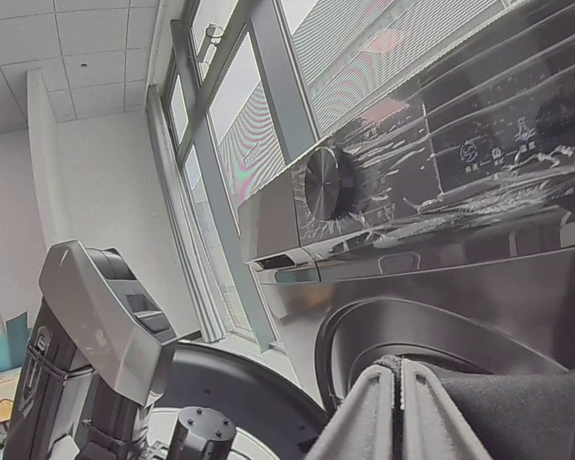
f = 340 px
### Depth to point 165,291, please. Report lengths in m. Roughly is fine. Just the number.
3.85

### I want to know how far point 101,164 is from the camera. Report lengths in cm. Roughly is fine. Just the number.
385

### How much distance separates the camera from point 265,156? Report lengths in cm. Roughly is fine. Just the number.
196

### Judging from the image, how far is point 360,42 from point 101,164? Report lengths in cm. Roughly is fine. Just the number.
365

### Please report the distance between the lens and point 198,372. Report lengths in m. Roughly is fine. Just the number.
0.45

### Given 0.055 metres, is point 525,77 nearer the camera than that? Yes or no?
No

